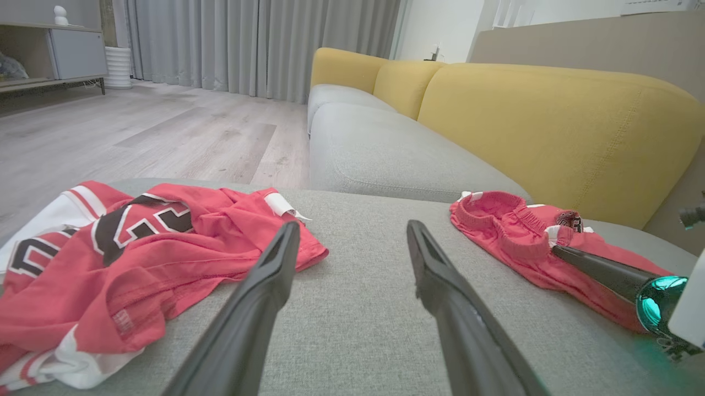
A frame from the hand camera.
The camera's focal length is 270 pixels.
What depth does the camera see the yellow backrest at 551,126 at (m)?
roughly 0.73 metres
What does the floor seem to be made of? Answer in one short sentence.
It seems to be made of light wood or wood-look planks.
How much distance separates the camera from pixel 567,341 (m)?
roughly 0.22 metres
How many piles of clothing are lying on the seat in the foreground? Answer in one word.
Two
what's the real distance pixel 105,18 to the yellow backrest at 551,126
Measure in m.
roughly 3.47 metres
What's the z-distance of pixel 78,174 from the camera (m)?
roughly 1.03 metres
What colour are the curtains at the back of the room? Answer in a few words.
They are grey.
